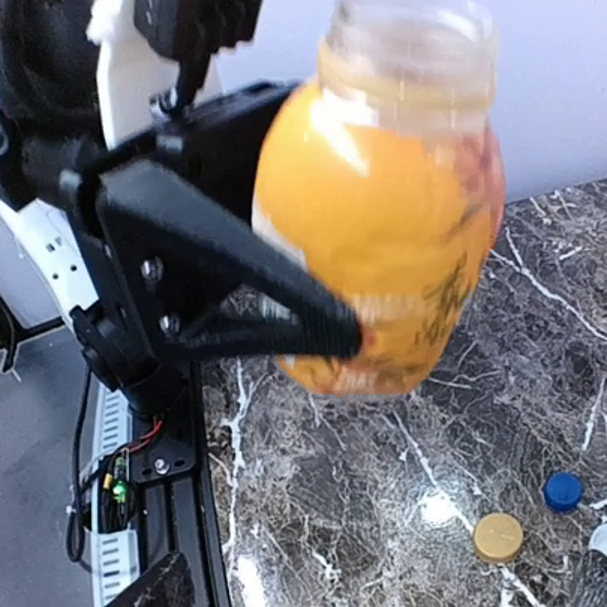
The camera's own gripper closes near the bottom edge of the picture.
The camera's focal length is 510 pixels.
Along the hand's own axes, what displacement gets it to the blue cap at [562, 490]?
Right by 0.145m, down by 0.197m and forward by 0.223m

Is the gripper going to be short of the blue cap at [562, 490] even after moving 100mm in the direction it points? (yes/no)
Yes

